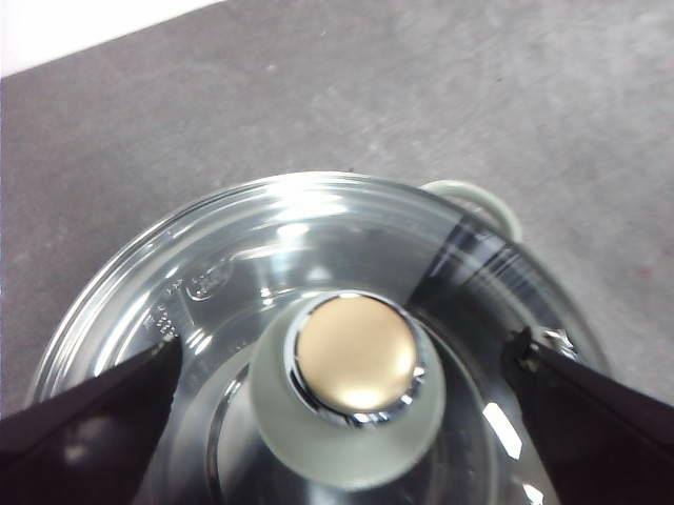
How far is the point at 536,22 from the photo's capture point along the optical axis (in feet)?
2.04

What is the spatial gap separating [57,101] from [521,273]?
0.45 metres

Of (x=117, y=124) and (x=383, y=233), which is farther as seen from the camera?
(x=117, y=124)

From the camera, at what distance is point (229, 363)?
0.26 metres

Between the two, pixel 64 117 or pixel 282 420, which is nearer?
pixel 282 420

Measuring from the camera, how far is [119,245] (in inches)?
15.23

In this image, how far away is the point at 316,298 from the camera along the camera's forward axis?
0.17 meters

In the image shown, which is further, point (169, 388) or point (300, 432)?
point (300, 432)

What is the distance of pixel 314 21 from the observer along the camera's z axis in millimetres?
562

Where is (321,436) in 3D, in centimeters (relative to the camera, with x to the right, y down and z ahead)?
(-0.8, 6.1, 16.1)

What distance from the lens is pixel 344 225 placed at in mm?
262

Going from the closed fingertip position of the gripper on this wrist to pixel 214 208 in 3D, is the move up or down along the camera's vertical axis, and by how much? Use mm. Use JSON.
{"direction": "up", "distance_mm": 49}

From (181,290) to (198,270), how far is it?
12 mm

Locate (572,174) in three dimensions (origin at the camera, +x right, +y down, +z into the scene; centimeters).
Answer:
(22.7, -7.9, 48.0)

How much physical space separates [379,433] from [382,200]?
0.14 metres

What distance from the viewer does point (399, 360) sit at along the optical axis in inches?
6.23

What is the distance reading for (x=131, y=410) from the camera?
0.10 metres

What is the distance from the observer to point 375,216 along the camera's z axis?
263 mm

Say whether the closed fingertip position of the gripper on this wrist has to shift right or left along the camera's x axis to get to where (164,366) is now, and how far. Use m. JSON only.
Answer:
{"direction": "left", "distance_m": 0.044}

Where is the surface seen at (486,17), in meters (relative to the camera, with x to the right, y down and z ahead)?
(0.180, -0.301, 0.613)

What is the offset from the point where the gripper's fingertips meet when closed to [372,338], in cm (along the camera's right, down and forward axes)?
(0.9, 0.2, 2.8)

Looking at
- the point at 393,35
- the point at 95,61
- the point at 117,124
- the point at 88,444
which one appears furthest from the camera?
the point at 393,35

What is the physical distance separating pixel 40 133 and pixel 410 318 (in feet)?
1.40

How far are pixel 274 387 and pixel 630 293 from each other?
1.195ft

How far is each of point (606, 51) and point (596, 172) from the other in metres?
0.22

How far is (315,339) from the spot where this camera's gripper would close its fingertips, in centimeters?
2.7

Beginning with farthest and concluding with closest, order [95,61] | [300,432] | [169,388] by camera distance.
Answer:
[95,61] > [300,432] > [169,388]
